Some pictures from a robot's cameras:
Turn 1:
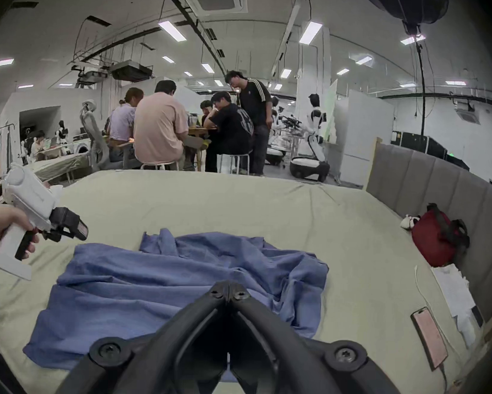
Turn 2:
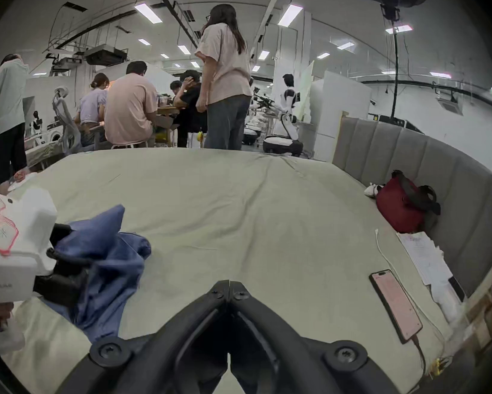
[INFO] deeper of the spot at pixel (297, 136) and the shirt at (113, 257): The spot at pixel (297, 136)
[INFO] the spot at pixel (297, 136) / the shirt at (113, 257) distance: 3209 millimeters
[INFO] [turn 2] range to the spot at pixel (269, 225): 389 millimeters
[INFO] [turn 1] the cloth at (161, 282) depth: 246 millimeters
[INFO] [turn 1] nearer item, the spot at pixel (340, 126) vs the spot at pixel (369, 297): The spot at pixel (369, 297)
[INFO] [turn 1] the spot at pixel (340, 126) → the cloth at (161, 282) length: 3618 millimeters
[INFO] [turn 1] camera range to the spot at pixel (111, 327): 146 millimeters
